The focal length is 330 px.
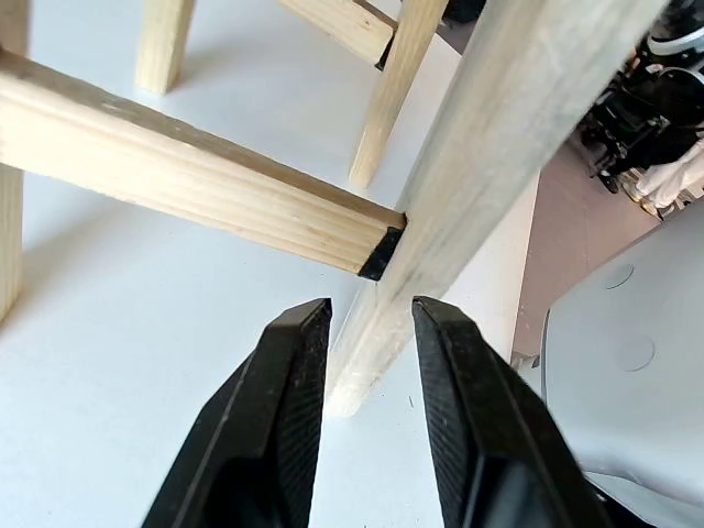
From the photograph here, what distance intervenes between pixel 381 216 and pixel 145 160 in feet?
0.212

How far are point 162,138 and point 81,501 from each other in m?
0.136

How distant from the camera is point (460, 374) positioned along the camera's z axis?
6.3cm

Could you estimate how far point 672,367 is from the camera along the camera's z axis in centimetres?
15.9

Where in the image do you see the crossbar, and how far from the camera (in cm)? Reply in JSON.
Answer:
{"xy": [186, 177], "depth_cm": 8.9}

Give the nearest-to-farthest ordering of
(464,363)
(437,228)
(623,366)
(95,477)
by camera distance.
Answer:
(464,363) → (437,228) → (95,477) → (623,366)

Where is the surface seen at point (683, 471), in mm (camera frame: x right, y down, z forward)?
(139, 80, 140)

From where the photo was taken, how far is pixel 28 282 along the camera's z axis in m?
0.150

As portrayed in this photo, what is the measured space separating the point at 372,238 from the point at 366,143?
17.7cm

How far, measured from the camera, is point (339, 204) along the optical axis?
0.319ft

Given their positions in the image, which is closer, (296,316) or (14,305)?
(296,316)

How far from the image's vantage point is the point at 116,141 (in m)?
0.081

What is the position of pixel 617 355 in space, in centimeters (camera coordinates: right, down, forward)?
(14.5, 4.0, 18.8)

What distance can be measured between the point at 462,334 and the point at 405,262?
1.43 inches

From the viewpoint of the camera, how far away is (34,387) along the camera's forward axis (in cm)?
13.3

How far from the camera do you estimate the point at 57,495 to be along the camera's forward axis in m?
0.121

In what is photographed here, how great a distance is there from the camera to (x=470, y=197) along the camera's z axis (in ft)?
0.278

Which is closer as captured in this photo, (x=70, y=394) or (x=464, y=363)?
(x=464, y=363)
